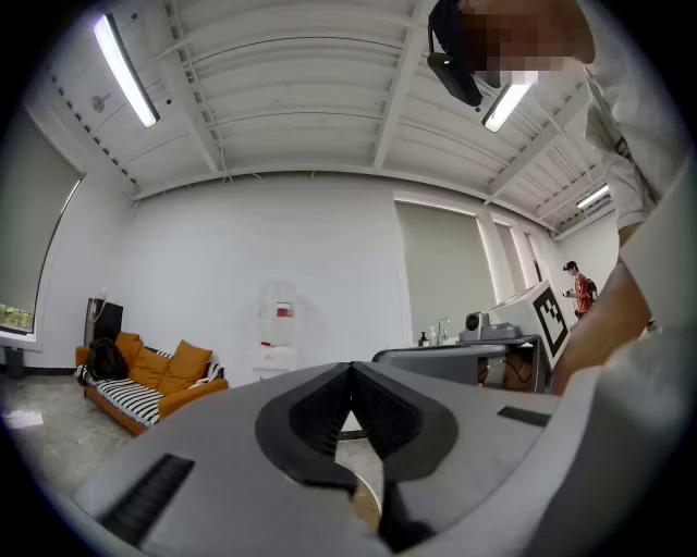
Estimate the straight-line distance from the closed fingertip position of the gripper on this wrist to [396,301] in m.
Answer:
1.490

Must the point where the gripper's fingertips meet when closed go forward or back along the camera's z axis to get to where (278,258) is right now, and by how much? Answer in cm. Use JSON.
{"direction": "forward", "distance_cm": 140.2}

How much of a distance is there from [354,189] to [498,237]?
235.4 centimetres

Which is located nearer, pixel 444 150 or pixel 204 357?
pixel 204 357

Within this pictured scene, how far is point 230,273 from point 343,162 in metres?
1.786

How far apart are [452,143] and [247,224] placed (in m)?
2.635

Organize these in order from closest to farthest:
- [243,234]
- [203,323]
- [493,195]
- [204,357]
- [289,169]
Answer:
[204,357], [203,323], [243,234], [289,169], [493,195]

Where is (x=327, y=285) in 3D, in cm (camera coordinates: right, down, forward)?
(-20.4, 6.4, 148.8)

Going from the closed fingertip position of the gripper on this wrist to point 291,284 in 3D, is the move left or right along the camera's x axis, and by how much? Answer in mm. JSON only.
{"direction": "left", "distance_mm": 468}

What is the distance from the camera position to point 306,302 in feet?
4.662

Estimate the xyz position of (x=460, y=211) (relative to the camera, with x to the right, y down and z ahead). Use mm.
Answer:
(1744, -1063, 2215)

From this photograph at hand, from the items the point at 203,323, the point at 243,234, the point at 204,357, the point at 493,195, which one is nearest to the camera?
the point at 204,357

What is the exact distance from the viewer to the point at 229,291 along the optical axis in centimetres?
136.2

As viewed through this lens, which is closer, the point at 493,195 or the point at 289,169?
the point at 289,169

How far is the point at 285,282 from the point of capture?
1.222 metres

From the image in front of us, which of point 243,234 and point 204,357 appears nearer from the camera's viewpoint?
point 204,357

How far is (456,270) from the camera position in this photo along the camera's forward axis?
1861 millimetres

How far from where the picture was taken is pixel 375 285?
5.063 ft

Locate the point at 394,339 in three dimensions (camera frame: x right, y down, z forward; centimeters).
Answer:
(40.8, 55.7, 141.3)

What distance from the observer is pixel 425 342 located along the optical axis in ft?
4.421

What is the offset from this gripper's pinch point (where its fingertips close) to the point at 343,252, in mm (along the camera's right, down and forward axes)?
(-68, -307, 1496)

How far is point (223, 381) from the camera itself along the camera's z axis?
108.9cm

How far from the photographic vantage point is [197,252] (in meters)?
1.426

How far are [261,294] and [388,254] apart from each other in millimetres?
1234

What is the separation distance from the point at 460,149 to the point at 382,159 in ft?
3.542

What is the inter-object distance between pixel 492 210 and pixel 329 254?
2905 mm

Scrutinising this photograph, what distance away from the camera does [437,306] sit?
1674mm
